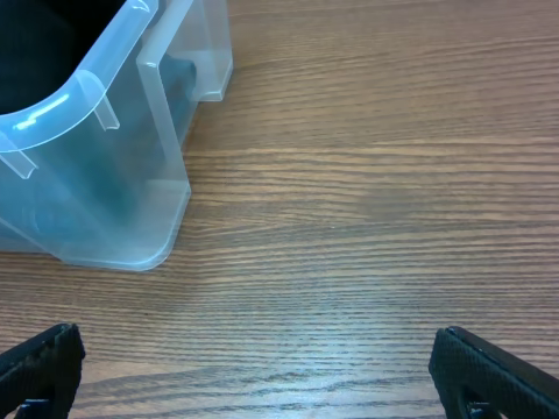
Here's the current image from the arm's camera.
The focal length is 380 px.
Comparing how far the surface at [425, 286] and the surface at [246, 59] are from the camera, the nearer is the surface at [425, 286].
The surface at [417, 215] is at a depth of 9.7 inches.
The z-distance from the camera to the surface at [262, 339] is 8.2 inches.
